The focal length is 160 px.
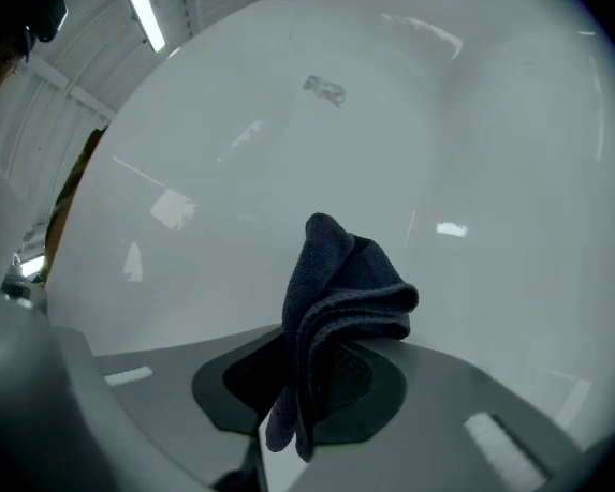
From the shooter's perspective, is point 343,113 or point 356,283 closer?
point 356,283

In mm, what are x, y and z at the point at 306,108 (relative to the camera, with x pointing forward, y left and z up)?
(174, 1, 179)

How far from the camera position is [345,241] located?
0.337 feet

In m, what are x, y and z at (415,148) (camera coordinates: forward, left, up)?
(0.190, -0.158, 0.142)

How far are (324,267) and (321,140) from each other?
0.167 metres

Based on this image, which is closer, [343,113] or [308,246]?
[308,246]

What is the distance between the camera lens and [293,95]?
16.9cm

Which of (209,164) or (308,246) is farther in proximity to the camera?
(209,164)

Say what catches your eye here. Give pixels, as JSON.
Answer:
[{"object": "cloth", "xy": [339, 296]}]

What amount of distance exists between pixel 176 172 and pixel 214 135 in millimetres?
66

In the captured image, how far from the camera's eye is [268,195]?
7.19 inches

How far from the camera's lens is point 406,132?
18.8 centimetres

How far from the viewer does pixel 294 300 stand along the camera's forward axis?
9.2 cm

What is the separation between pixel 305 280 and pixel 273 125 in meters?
0.192

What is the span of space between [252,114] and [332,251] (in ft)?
0.665

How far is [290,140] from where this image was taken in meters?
0.177

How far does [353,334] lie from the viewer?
8.2 cm

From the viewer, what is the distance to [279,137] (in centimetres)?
17.5
